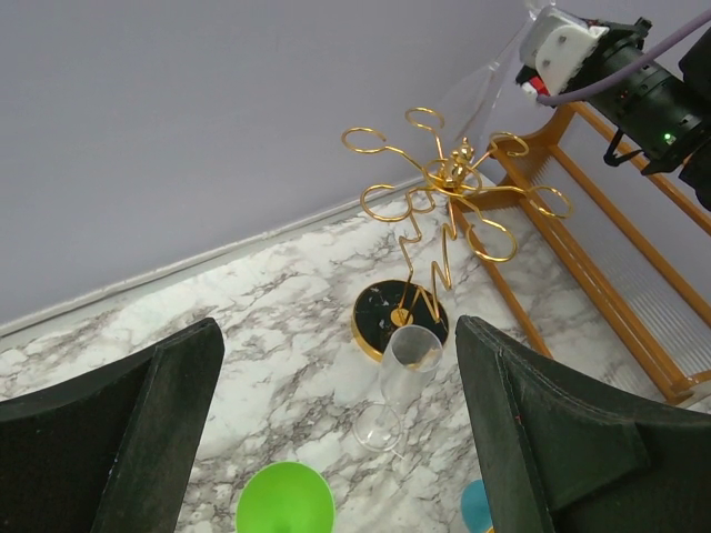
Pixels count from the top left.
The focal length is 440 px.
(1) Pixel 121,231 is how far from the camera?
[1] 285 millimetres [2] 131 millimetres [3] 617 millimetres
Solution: 3
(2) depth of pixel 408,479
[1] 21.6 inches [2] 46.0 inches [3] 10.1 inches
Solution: 1
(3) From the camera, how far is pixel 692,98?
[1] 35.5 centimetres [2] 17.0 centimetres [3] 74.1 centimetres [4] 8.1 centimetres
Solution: 1
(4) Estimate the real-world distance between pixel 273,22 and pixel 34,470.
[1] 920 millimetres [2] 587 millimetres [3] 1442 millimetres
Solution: 2
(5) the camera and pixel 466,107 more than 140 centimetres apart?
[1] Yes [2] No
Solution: 2
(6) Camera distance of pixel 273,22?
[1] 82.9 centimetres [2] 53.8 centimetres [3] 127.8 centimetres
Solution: 2
